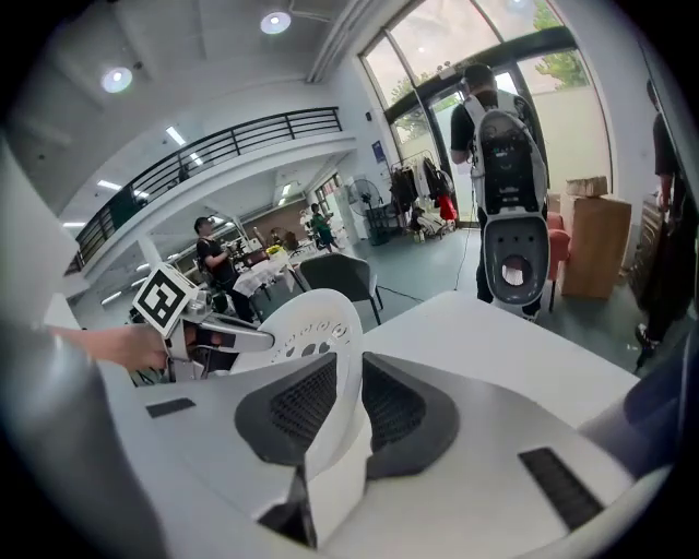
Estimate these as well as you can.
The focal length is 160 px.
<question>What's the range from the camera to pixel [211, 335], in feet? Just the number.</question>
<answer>0.5</answer>
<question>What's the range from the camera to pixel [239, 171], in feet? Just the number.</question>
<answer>8.2</answer>
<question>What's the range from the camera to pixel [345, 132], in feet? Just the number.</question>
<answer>10.2</answer>
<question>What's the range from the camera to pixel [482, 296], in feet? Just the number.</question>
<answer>3.1</answer>
